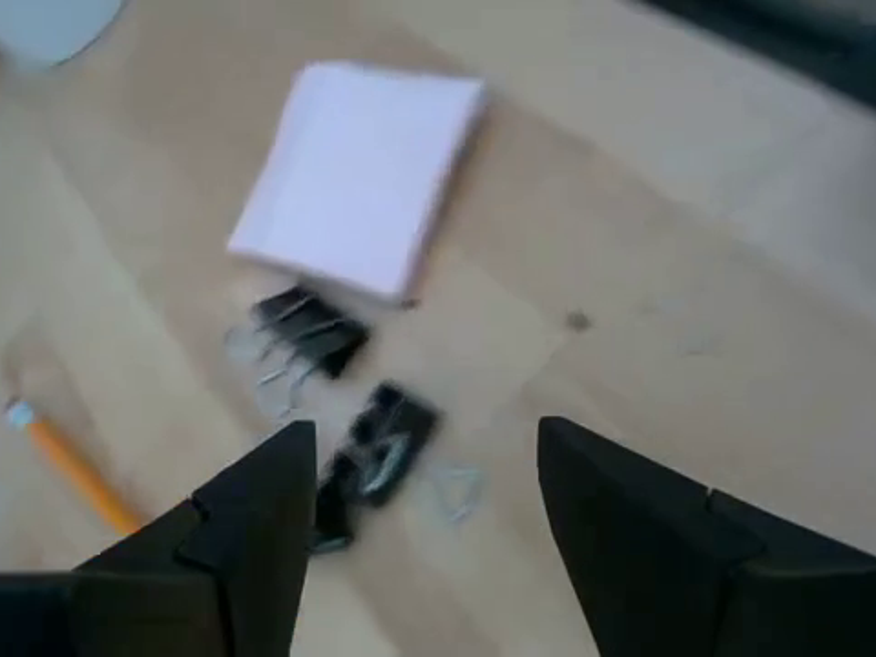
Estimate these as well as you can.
### For a student exercise: find the displacement, in the gripper frame, from the fingertips to the binder clips at [385, 438]. Use cm. Spell it out.
left one centimetre, then down three centimetres, then forward five centimetres

